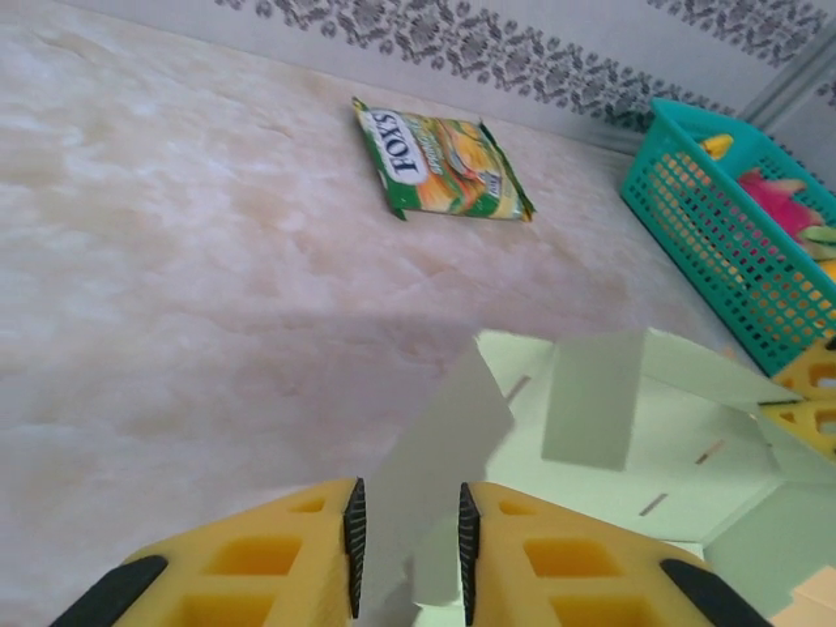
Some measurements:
If this photo were printed on thin paper and viewed from the front, which side would the paper box at (x=643, y=456) be on, left or right?
A: left B: right
B
If the arm reached for the image centre instead of the paper box at (x=643, y=456), which way would it need to shift to reach the paper box at (x=643, y=456), left or right?
A: right B: left
A
